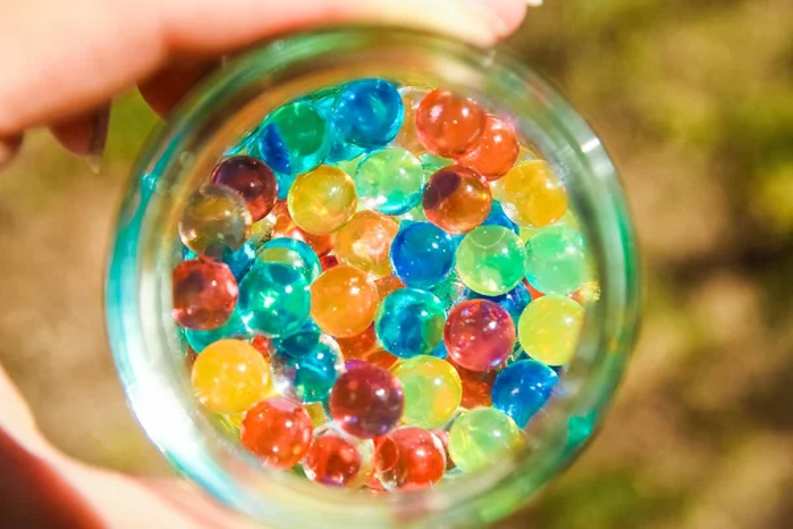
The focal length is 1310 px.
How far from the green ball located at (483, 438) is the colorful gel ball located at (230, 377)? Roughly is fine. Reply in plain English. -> The estimated distance from the green ball located at (483, 438) to the colorful gel ball located at (230, 377) is 4 cm.
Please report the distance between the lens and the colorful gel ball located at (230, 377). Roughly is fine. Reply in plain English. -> Relative to the camera, the colorful gel ball located at (230, 377) sits at a depth of 18 cm.
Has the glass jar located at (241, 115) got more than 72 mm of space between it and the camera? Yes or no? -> Yes.
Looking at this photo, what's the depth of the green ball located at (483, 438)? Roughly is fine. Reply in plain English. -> Seen from the camera, the green ball located at (483, 438) lies at a depth of 19 cm.
